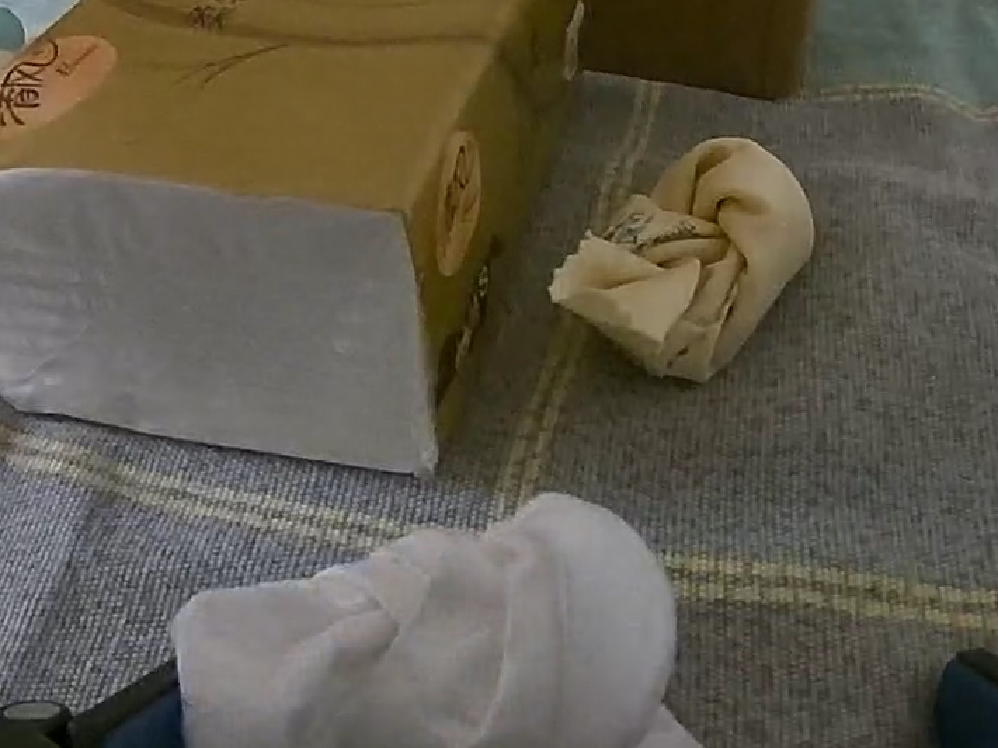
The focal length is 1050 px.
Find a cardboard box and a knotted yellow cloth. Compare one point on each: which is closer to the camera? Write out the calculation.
Cardboard box: at (230, 206), depth ≈ 14.1 cm
Knotted yellow cloth: at (698, 257), depth ≈ 18.9 cm
Depths: 14.1 < 18.9
Closer: cardboard box
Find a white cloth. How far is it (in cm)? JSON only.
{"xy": [496, 668], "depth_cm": 12.1}
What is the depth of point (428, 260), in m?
0.150
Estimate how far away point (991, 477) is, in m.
0.179
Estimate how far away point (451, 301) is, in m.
0.164
